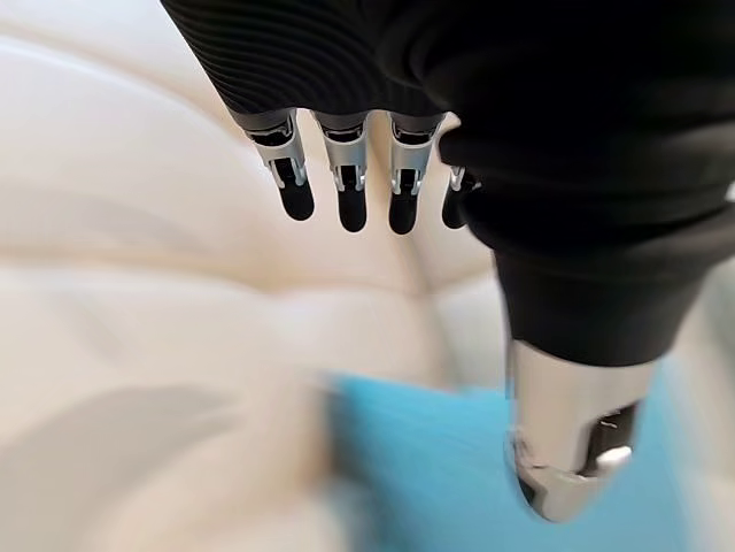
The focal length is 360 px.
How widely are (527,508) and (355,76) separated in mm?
264

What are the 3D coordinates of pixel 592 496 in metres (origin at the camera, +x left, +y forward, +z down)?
(-0.053, 0.088, 0.049)

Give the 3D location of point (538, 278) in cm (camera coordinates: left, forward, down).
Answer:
(-2.7, 6.0, -0.3)

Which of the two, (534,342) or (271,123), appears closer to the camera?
(534,342)

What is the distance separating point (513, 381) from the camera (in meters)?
0.079

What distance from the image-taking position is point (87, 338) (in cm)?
17.3

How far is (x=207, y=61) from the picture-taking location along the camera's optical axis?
7.7 centimetres

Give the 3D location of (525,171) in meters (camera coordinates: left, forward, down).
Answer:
(-0.022, 0.052, -0.018)

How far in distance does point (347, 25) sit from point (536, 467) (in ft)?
0.328

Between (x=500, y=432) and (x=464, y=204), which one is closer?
(x=464, y=204)

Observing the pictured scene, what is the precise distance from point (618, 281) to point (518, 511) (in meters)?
0.236

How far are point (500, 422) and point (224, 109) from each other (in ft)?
1.150

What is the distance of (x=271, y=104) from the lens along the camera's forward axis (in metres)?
0.088

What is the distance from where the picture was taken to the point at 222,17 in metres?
0.065

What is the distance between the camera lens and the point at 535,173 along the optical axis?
2.02 inches

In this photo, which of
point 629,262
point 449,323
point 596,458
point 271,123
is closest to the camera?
point 629,262

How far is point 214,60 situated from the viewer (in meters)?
0.076

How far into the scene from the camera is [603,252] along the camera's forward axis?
5.2cm

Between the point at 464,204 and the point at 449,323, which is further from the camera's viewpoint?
the point at 449,323

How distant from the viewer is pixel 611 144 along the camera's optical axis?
4.6 centimetres

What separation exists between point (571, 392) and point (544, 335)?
13 mm

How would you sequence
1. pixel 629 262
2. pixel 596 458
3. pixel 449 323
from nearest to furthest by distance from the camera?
pixel 629 262
pixel 596 458
pixel 449 323
